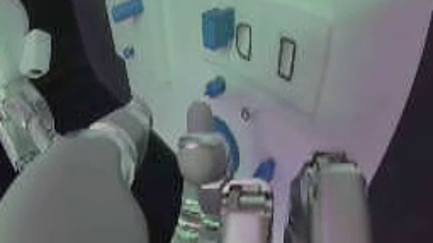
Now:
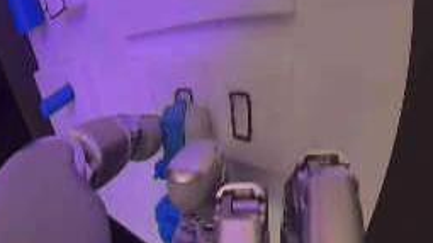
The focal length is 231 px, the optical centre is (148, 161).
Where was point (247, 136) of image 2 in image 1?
[288, 77]
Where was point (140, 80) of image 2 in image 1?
[208, 8]
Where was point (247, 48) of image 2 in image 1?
[300, 7]
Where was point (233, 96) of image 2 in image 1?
[283, 41]
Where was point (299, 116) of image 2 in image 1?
[331, 73]
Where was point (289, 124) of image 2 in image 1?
[322, 77]
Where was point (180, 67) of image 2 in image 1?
[245, 6]
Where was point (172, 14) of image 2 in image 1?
out of view
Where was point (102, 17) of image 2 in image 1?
out of view
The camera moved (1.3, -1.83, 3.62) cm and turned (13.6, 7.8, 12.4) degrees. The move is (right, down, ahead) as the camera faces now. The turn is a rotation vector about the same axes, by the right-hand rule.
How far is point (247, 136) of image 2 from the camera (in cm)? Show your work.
Match in image 1: (288, 77)
Lens distortion: too large to triangulate
Estimated depth ~ 12.5 cm
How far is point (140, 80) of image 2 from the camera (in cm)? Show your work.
Match in image 1: (208, 8)
Lens distortion: too large to triangulate
Estimated depth ~ 16.7 cm
